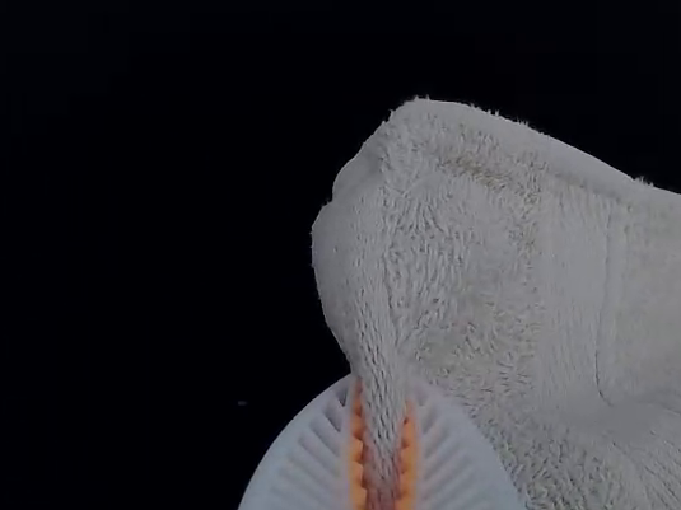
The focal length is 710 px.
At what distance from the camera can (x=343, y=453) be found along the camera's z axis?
4.34 inches

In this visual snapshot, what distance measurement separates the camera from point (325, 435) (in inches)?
4.44

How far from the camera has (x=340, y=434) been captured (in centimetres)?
11.3

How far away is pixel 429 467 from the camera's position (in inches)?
4.23

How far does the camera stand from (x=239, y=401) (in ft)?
0.836

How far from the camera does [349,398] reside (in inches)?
4.75
